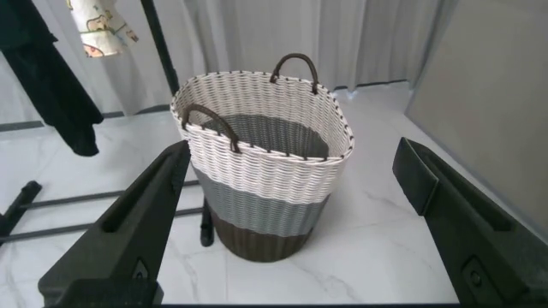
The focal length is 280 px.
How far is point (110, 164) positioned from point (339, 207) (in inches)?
38.59

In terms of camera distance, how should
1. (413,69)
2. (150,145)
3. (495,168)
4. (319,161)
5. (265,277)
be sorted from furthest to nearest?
(413,69) → (150,145) → (495,168) → (265,277) → (319,161)

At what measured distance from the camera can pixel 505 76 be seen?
36.36 inches

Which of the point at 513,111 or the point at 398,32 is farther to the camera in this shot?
the point at 398,32

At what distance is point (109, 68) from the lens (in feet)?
4.446

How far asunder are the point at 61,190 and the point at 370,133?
4.362 feet

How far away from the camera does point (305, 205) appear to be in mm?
625

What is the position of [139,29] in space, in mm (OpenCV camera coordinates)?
(-614, -571, 1274)

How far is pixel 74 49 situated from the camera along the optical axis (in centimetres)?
130.9

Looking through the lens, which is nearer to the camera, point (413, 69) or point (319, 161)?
point (319, 161)

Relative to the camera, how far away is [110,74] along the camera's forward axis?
4.490ft

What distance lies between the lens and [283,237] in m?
0.731

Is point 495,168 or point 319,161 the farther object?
point 495,168

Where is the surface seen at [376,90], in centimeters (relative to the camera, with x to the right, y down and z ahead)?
(58.8, -35.4, 156.7)

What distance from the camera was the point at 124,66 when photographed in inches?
54.66

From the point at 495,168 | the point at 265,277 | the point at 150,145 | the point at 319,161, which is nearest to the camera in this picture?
the point at 319,161

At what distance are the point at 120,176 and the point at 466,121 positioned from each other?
1410 mm

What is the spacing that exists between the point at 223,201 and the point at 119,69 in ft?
3.602

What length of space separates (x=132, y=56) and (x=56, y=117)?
2.617 feet

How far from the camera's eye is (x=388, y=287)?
29.72 inches

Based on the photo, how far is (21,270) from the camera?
839mm

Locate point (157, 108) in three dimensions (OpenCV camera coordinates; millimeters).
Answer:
(-636, -247, 1536)

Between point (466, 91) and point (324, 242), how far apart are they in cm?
81.4
